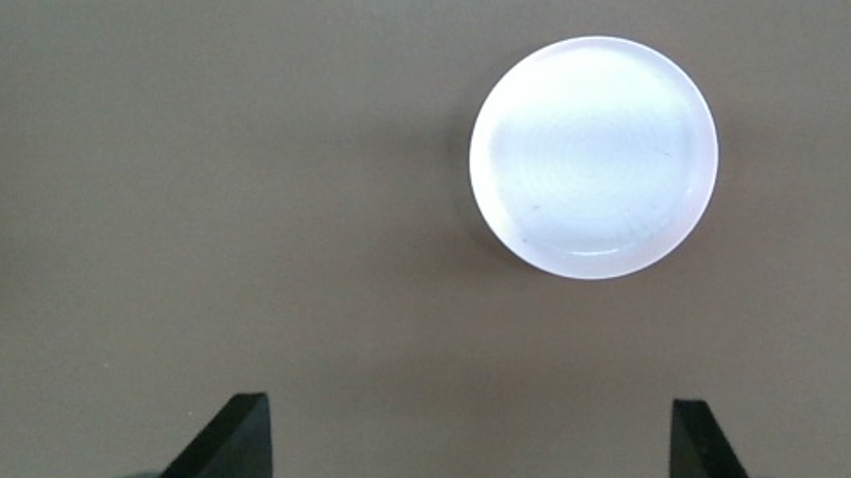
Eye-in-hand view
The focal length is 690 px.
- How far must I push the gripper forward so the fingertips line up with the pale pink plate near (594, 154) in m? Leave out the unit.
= 0.362
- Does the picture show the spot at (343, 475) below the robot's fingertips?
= yes
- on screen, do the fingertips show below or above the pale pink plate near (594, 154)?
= below
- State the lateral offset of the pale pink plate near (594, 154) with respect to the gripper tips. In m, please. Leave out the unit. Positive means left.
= -0.069
